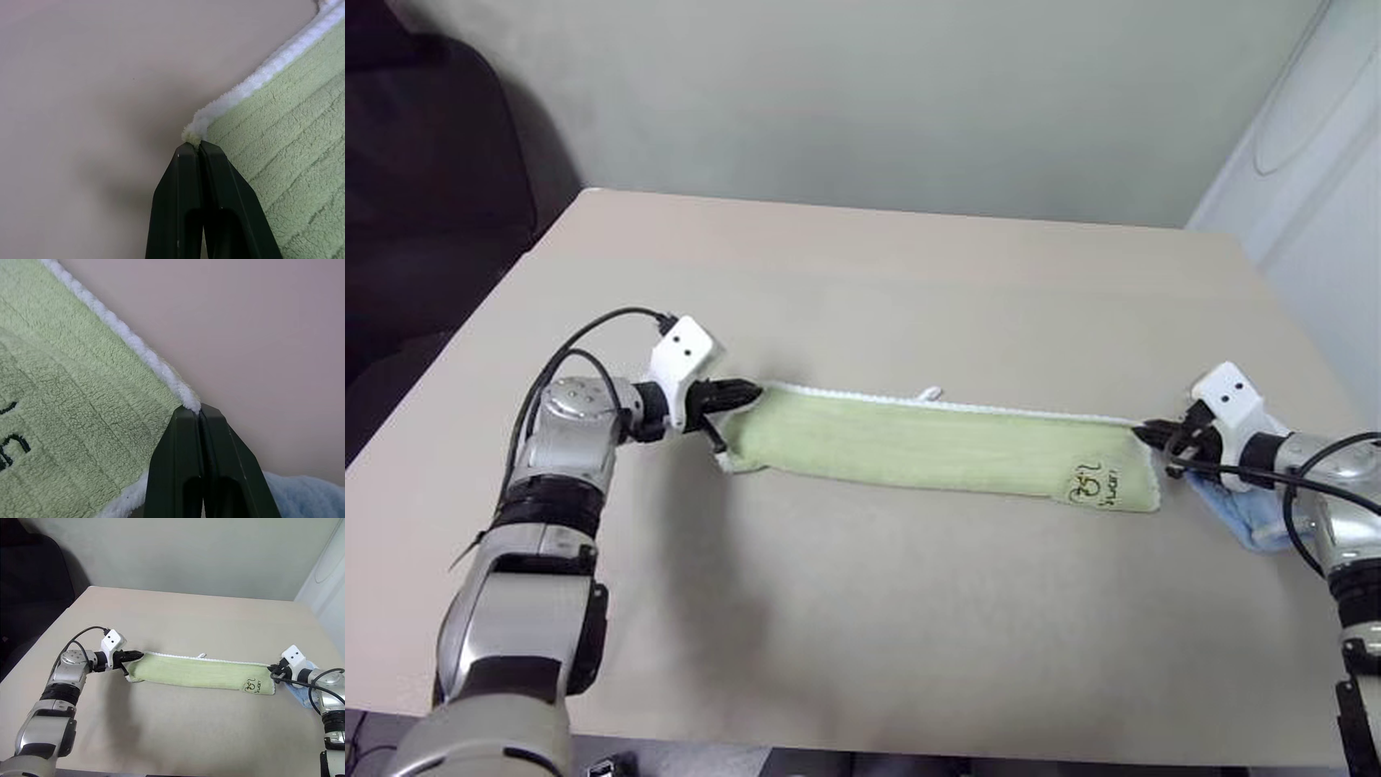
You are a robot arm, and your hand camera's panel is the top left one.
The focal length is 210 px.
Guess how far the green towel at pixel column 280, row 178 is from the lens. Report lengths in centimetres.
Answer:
roughly 9.2 centimetres
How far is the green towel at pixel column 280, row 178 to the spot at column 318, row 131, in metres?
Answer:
roughly 0.032 metres
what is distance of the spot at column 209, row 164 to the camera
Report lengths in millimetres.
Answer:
roughly 71 millimetres
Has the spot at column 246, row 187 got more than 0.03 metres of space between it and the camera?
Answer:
yep
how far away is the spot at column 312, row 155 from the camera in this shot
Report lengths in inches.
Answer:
roughly 3.7 inches
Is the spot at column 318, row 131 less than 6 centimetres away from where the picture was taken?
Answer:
nope
